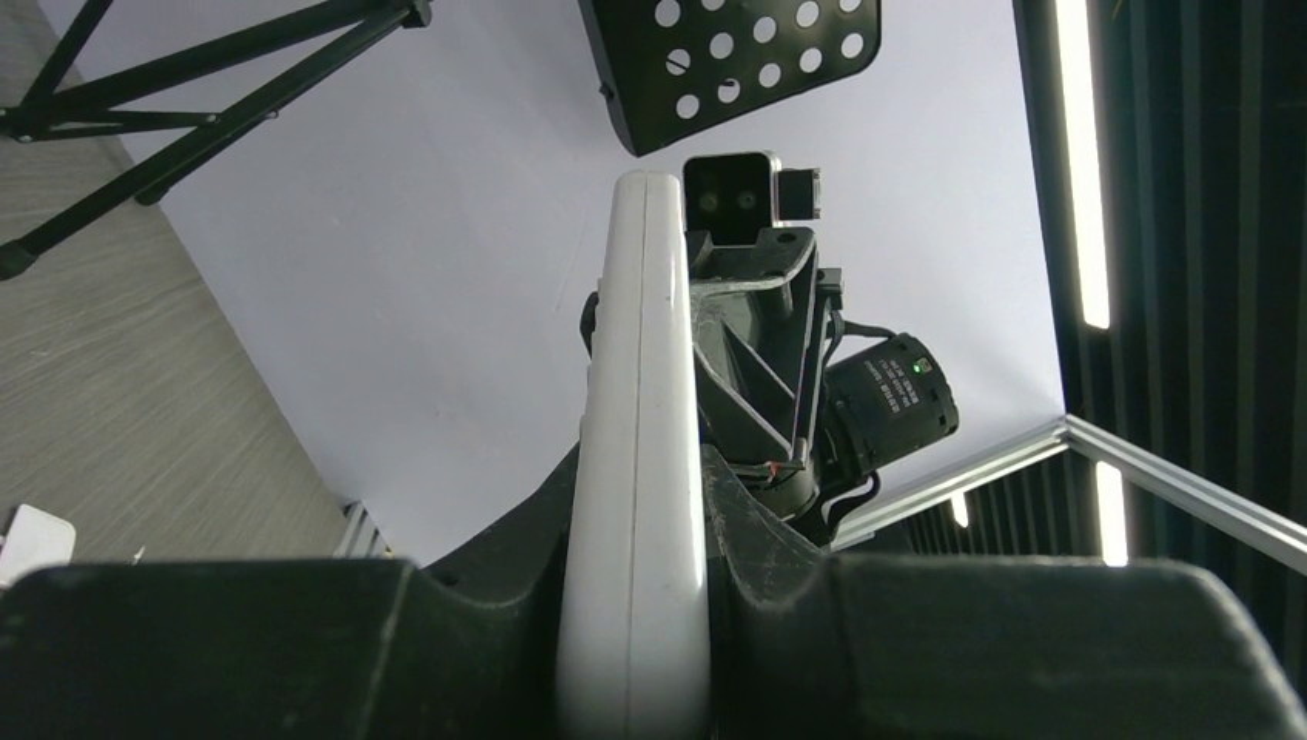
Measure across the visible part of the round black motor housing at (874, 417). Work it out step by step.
Real size ≈ 5.2 cm
Endpoints: (845, 359), (895, 460)
Size in the image = √((895 − 845)² + (460 − 359)²) = 113 px
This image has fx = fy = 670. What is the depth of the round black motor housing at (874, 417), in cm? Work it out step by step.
Depth = focal length × real size / size in the image = 670 × 5.2 / 113 = 30.8 cm
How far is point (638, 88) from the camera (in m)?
0.612
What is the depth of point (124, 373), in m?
0.488
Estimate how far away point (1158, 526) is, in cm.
264.6
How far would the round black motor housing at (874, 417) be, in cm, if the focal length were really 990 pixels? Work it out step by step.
Depth = focal length × real size / size in the image = 990 × 5.2 / 113 = 45.6 cm
